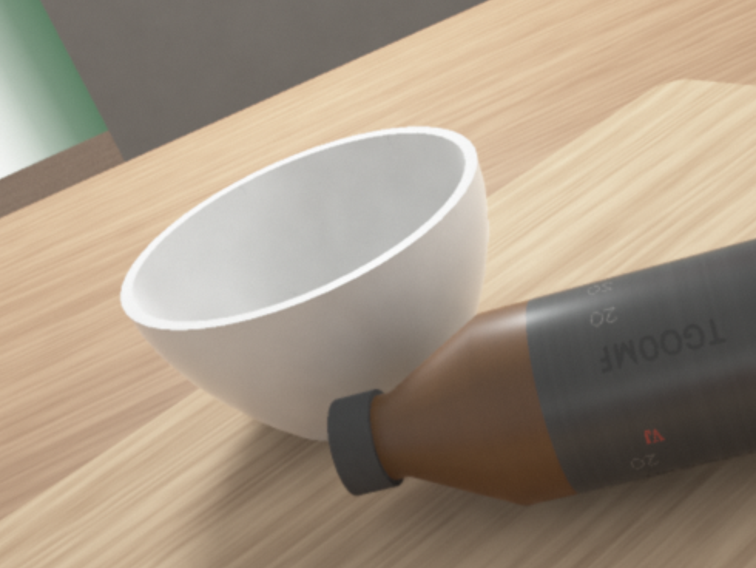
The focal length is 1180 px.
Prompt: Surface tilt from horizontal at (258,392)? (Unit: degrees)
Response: 68

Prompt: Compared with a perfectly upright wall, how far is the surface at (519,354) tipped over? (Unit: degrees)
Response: 61

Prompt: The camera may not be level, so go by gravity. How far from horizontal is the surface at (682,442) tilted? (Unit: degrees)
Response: 79

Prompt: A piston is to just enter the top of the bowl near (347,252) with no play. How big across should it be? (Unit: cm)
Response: 12.7

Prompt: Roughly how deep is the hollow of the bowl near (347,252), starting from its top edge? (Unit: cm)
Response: 6.9

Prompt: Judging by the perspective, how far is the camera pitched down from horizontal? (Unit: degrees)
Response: 25

